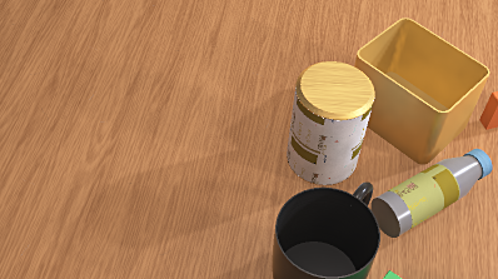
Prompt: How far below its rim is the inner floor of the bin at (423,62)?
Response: 82 millimetres

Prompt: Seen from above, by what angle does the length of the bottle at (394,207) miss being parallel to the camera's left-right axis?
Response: 33 degrees

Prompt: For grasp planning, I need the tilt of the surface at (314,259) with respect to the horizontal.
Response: 0 degrees

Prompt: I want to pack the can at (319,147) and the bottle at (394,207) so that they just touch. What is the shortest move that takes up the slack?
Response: 43 millimetres

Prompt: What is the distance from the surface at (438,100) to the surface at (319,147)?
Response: 203 millimetres

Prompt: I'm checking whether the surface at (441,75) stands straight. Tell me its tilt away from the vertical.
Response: 0 degrees

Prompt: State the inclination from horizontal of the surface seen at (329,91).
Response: 0 degrees

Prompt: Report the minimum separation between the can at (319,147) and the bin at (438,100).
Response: 33 millimetres

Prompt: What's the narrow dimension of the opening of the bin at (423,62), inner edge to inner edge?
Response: 87 millimetres

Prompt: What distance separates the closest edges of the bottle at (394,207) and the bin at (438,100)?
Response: 16 millimetres

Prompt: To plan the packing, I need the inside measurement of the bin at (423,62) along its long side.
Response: 111 millimetres

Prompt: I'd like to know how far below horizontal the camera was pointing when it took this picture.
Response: 51 degrees

